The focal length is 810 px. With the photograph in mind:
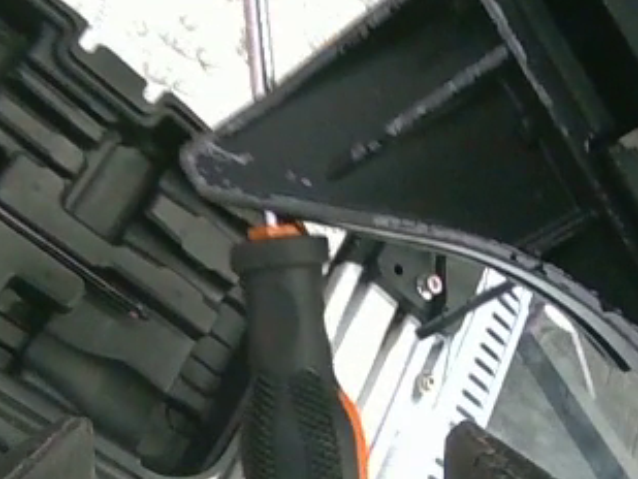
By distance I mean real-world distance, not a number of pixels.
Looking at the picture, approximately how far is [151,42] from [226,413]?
182 millimetres

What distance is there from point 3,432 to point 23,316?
2.14 inches

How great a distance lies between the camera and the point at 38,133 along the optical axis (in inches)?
12.73

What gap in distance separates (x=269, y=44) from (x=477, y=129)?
0.195 ft

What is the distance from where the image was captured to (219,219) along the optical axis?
14.49 inches

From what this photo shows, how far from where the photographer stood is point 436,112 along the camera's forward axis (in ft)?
0.601

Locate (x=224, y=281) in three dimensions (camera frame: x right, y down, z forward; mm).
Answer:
(-43, 19, 360)

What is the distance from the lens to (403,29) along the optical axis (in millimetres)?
183

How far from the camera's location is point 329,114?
19.0 centimetres

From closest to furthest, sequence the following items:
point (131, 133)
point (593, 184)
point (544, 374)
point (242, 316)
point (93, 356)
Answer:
1. point (593, 184)
2. point (93, 356)
3. point (131, 133)
4. point (242, 316)
5. point (544, 374)

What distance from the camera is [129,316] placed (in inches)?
13.24

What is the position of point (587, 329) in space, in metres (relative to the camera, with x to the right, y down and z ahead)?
(0.061, 0.021, 0.183)

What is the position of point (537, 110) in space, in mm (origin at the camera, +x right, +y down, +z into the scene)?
(45, -26, 173)

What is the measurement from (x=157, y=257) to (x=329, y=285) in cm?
10.8

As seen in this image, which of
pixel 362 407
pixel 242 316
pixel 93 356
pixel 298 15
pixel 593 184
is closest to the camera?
pixel 593 184

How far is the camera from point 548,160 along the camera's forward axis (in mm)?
179

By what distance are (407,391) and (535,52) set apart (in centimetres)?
29.5

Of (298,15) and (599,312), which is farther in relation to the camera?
(298,15)

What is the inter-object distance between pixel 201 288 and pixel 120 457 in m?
0.085

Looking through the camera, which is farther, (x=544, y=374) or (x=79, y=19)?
(x=544, y=374)

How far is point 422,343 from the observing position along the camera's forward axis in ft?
1.480

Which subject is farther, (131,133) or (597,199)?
(131,133)

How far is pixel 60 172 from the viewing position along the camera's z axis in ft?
1.078
